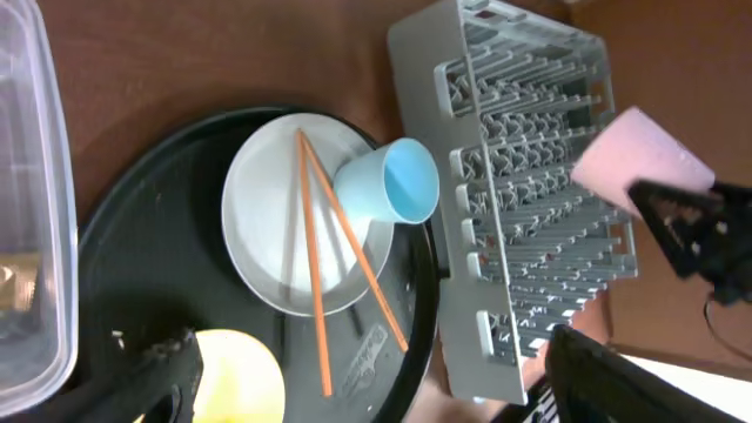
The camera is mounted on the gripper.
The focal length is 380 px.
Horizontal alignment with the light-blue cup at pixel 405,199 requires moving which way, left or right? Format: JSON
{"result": "right"}

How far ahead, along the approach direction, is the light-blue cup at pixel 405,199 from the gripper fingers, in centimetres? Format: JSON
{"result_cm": 27.0}

